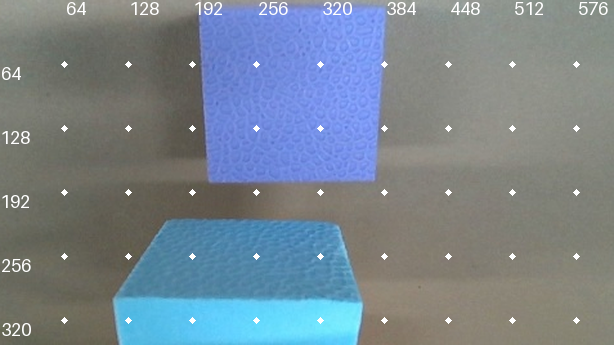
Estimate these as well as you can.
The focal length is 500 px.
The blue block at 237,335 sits 12.1 cm from the camera.
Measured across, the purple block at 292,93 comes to 6.0 cm.
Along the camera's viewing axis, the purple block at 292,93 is 16.6 cm out.
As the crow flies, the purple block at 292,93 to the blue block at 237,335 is 8.1 cm.
